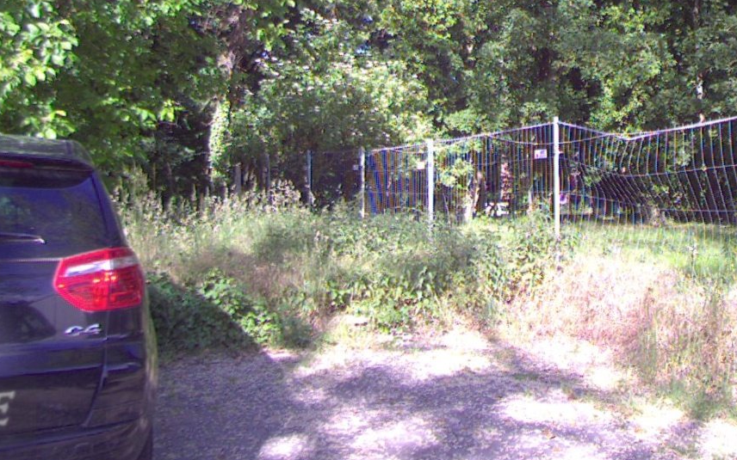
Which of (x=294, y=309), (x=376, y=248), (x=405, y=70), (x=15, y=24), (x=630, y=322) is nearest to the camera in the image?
(x=630, y=322)

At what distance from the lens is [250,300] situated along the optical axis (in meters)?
7.73

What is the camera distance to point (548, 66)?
27.5 metres

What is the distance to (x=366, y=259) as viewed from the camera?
856 cm

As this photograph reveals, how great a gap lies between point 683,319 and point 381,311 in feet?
9.35

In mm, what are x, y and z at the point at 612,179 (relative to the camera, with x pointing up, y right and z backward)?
(2148, 10948, -36938)

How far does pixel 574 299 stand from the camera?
8072 mm

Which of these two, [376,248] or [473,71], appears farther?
[473,71]

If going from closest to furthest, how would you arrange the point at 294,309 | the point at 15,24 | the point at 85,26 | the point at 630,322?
1. the point at 630,322
2. the point at 294,309
3. the point at 15,24
4. the point at 85,26

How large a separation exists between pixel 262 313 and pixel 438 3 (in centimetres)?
1913

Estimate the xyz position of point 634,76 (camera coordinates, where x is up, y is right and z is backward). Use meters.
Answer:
(3.95, 7.19, -22.06)

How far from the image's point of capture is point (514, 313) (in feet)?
27.0

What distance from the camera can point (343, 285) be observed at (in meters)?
8.25

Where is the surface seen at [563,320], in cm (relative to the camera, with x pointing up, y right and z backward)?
(-82, 184, -789)

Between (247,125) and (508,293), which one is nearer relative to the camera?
(508,293)

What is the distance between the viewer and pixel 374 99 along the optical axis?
2073 centimetres

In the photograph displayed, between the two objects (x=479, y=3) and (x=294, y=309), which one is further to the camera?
(x=479, y=3)

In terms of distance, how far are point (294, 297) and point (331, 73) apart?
14.4 meters

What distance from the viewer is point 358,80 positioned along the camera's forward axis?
21.0 meters

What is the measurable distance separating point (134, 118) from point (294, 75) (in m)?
11.1

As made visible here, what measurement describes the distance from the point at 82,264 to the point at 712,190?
3224 cm

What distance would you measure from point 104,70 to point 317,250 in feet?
18.1

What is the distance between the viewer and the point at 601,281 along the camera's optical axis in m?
7.81
